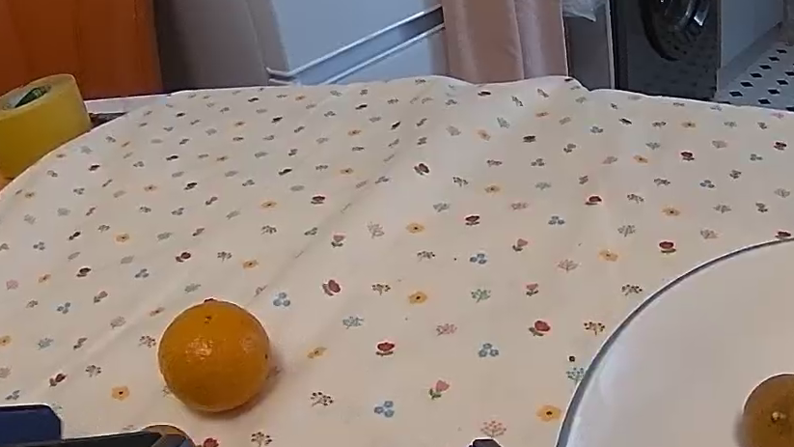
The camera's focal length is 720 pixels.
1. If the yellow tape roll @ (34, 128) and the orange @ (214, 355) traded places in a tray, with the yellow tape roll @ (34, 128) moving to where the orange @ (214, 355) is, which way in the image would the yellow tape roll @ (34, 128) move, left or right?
right
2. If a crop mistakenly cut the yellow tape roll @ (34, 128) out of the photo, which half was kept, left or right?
right
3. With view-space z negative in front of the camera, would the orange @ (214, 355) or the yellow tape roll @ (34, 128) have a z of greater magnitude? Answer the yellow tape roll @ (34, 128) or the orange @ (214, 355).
the yellow tape roll
